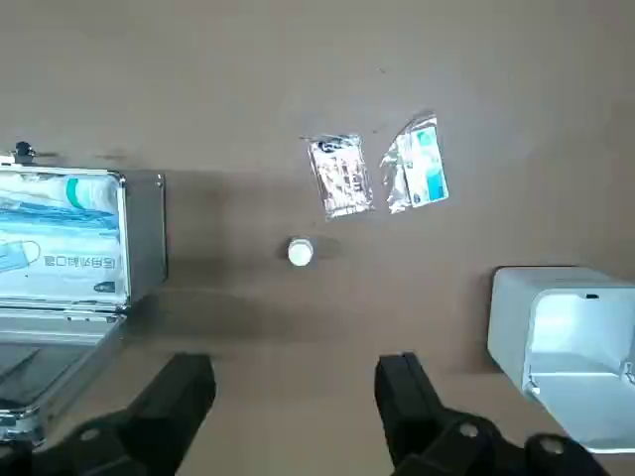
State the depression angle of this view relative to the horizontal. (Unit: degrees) 79°.
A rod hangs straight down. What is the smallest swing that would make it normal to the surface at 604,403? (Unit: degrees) 87°.
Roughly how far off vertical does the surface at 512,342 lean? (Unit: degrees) 3°.
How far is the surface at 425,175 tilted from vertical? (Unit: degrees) 90°.
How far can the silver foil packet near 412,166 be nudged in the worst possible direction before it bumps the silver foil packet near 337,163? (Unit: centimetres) 1.8 cm.
